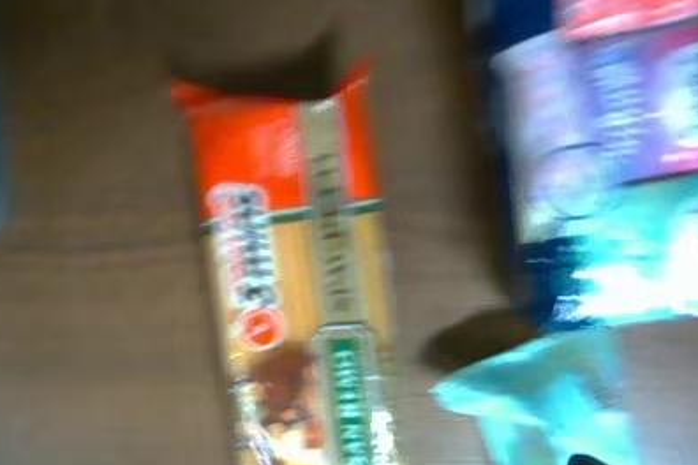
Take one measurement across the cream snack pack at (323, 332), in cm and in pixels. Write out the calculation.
Actual size ≈ 7.7 cm
Opposite edges: (223, 344), (389, 325)
Apparent size = √((389 − 223)² + (344 − 325)²) = 167 px
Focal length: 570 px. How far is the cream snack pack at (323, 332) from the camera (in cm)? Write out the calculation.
Depth = focal length × actual size / apparent size = 570 × 7.7 / 167 = 26.3 cm
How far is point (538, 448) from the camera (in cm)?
25.5
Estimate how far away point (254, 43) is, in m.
0.28
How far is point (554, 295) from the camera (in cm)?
22.2
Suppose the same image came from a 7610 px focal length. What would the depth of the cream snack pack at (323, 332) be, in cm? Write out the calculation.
Depth = focal length × actual size / apparent size = 7610 × 7.7 / 167 = 350.9 cm
